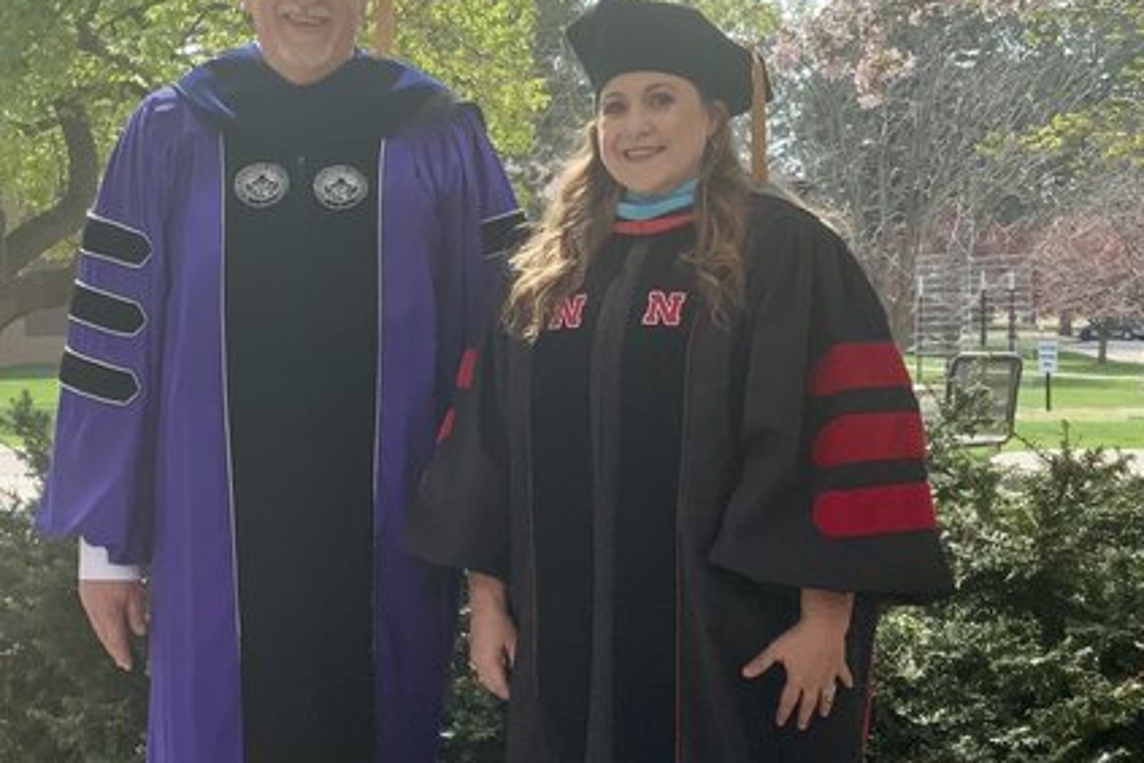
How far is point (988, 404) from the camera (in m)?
4.36
